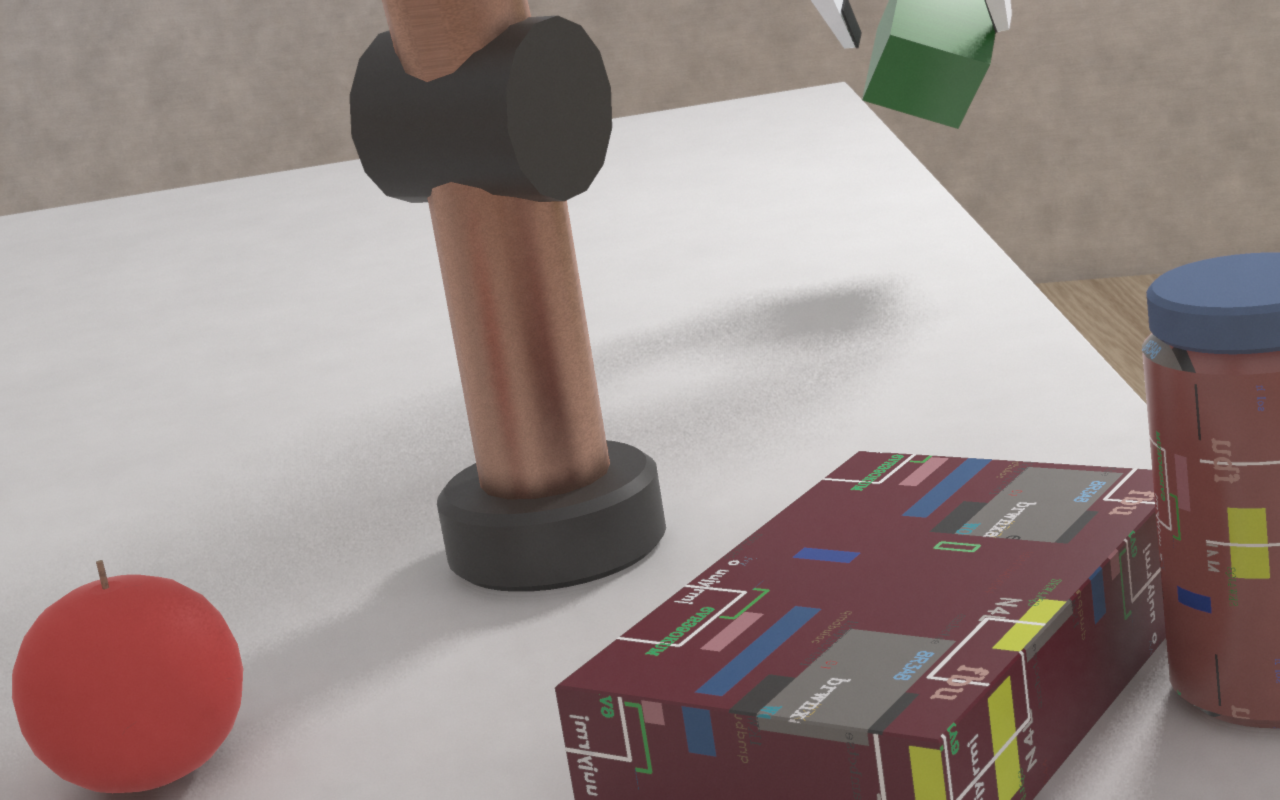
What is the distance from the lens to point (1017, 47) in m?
3.42

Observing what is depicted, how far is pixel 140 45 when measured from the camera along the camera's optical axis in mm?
3760

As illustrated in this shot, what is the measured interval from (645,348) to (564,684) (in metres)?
0.54

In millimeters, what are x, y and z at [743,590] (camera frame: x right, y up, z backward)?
(35, -65, -741)

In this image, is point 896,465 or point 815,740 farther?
point 896,465

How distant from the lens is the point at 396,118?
863 mm

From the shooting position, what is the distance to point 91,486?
1129mm

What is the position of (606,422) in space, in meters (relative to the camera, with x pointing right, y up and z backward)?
(-0.017, -0.011, -1.102)

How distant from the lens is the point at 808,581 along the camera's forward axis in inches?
29.13

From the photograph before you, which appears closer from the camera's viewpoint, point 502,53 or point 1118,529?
point 1118,529

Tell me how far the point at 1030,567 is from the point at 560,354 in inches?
9.72

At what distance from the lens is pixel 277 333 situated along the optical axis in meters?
1.38

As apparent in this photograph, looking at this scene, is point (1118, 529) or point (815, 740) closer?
point (815, 740)

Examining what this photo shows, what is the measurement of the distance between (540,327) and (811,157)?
789 mm

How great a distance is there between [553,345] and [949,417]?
0.763 feet

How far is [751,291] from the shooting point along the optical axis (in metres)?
1.30

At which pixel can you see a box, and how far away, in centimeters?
(884, 641), 68.5 centimeters

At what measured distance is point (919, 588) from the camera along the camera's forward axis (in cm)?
72.0
